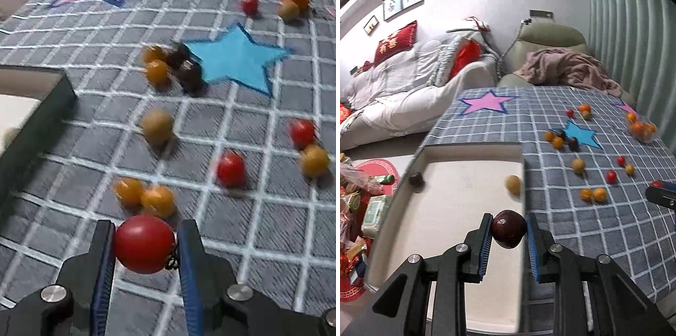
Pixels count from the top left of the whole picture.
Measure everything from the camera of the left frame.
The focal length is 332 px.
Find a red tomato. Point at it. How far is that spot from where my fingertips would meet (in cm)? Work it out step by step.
Where the fingertips would meet: at (147, 240), depth ≈ 12.9 cm
Red tomato: at (143, 244), depth ≈ 10.8 cm
Ahead = object depth - fingertip depth = 10.8 - 12.9 = -2.1 cm
Right of the fingertips ≈ -0.1 cm
Down from the fingertips ≈ -0.4 cm
Straight-line distance = √(ahead² + right² + down²) = √((-2.1)² + (-0.1)² + (-0.4)²) = 2.1 cm
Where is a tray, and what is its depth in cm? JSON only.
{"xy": [24, 147], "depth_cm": 27.3}
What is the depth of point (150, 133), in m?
0.260
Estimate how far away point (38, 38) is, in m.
0.439
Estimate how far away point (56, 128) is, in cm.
30.8
